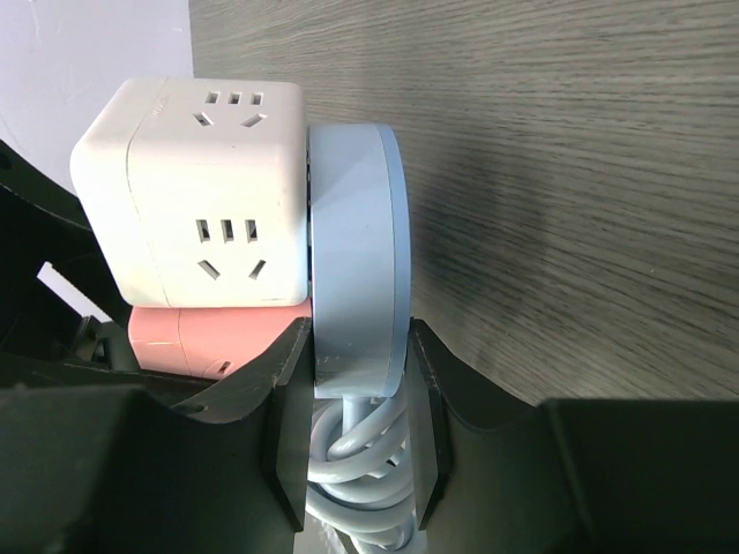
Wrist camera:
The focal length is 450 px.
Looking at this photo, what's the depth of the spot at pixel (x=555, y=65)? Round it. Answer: 14 cm
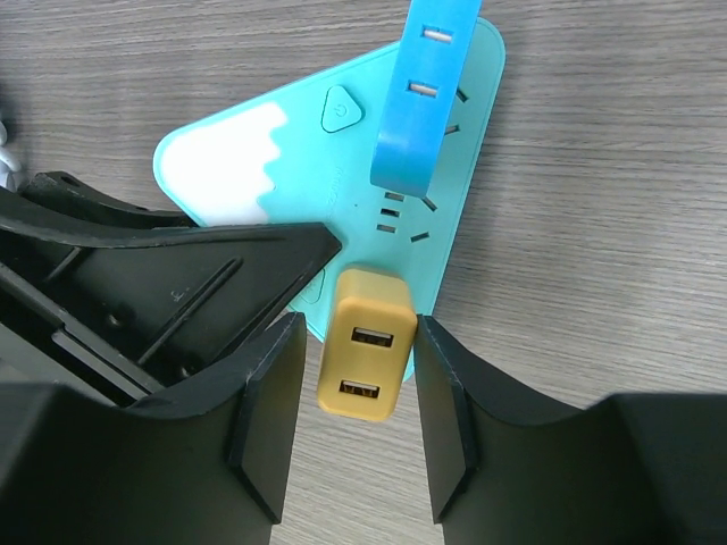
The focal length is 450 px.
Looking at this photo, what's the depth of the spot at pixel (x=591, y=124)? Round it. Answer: 18 cm
